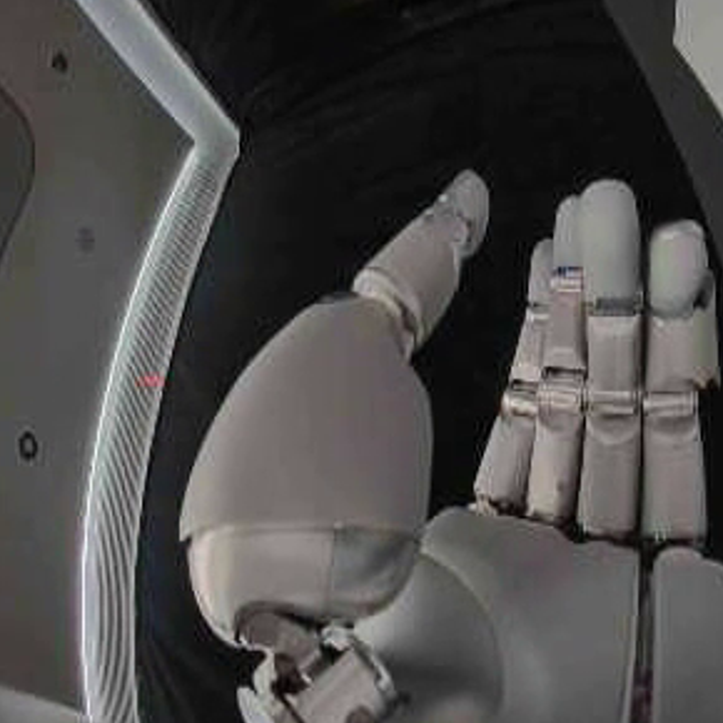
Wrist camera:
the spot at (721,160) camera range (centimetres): 18.2
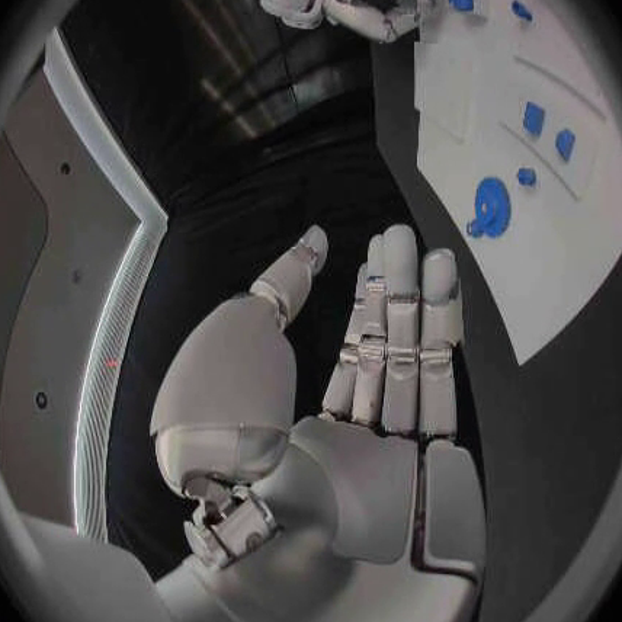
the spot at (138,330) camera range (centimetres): 109.5
